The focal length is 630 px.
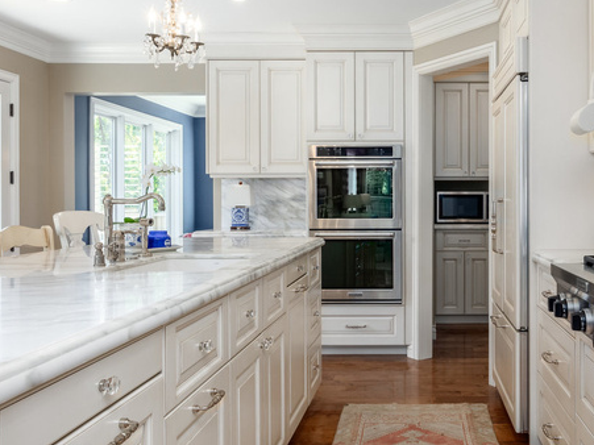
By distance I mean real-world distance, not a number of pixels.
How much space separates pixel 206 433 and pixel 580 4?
2386 millimetres

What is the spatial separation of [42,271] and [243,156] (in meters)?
3.29

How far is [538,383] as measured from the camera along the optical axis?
2.75 metres

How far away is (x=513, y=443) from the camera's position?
9.56 feet

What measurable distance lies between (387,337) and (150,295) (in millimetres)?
3537

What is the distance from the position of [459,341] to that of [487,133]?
1.91 meters

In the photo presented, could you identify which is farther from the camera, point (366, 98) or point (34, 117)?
point (34, 117)

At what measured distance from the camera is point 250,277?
208cm

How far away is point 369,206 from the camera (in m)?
4.87

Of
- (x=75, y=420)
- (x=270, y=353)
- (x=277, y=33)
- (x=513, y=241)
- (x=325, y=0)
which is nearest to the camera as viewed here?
(x=75, y=420)

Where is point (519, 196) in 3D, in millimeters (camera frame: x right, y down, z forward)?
(1047, -120, 2793)

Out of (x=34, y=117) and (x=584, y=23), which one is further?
(x=34, y=117)

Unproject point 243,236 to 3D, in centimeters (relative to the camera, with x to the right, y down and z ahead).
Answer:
(-30, 8, 401)

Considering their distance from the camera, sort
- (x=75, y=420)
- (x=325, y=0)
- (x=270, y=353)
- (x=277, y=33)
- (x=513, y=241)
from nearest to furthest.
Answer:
1. (x=75, y=420)
2. (x=270, y=353)
3. (x=513, y=241)
4. (x=325, y=0)
5. (x=277, y=33)

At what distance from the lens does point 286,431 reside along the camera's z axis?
2.85 meters

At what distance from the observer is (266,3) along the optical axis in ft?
14.7

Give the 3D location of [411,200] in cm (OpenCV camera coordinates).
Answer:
(89, -17, 470)

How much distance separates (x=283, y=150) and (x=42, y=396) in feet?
14.4

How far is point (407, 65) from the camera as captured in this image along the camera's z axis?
4822mm

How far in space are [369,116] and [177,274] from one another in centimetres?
315

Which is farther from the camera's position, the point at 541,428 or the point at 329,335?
the point at 329,335

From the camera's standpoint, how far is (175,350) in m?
1.55

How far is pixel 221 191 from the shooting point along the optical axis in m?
5.69
